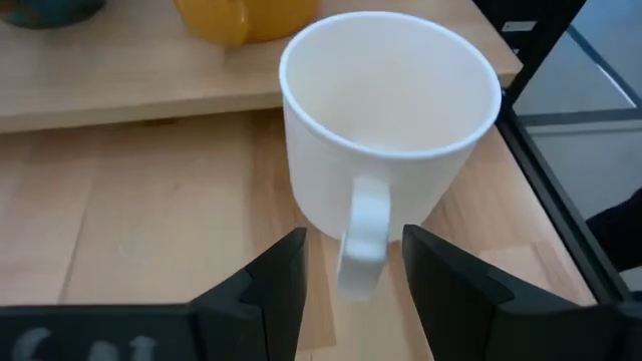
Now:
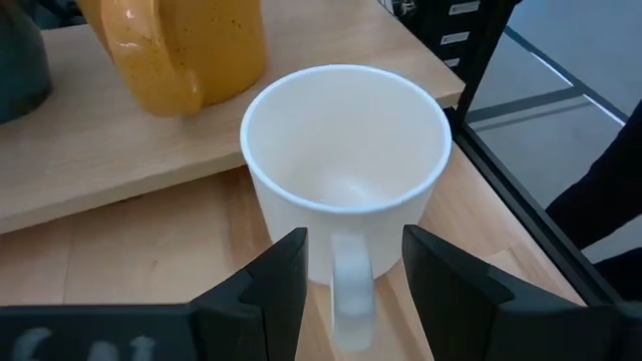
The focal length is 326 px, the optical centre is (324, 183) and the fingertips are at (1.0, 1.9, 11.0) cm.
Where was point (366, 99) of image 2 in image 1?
[419, 55]
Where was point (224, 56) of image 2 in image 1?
out of view
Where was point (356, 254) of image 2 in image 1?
[377, 200]
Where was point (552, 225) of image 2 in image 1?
[587, 232]
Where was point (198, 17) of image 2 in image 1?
out of view
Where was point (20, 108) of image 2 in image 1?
[73, 16]
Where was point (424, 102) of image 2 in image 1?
[477, 63]
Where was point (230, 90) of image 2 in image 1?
[276, 32]
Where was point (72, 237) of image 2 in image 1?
[105, 147]
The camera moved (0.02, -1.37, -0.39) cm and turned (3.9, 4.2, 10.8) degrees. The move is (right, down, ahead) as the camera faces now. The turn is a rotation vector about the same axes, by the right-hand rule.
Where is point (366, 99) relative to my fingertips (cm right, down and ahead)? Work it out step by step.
Same point in image 1: (419, 55)
Lens distortion: small
With the camera's turn undone = (419, 55) rotated by (-3.9, -4.2, -10.8) degrees = (369, 69)
Shift in y = 69 - 99 = -30 px
Pixels from centre = 69 - 183 = -114 px
Depth = (focal length * move down - pixels from centre * move ahead) / shift = (326 * (-1.37) - (-114) * (-0.39)) / (-30) = (-446.62 - 44.46) / (-30) = -491.08 / (-30) = 16.4 cm
Right of the camera = (x - centre x) * depth / focal length = (366 - 324) * 16.4 / 326 = 2.1 cm
Down from the camera = (y - centre y) * depth / focal length = (99 - 183) * 16.4 / 326 = -4.2 cm
Offset = (right, down, depth) - fingertips = (2.1, -4.2, 16.4) - (1.0, 1.9, 11.0) = (1.1, -6.1, 5.4) cm
Between the fingers? no
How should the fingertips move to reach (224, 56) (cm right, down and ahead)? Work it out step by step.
Same point in image 1: out of view, so can't triangulate
Estimated depth: about 18.8 cm
Right of the camera = (x - centre x) * depth / focal length = (224 - 324) * 18.8 / 326 = -5.8 cm
Down from the camera = (y - centre y) * depth / focal length = (56 - 183) * 18.8 / 326 = -7.3 cm
Offset = (right, down, depth) - fingertips = (-5.8, -7.3, 18.8) - (1.0, 1.9, 11.0) = (-6.8, -9.2, 7.8) cm
Between the fingers? no
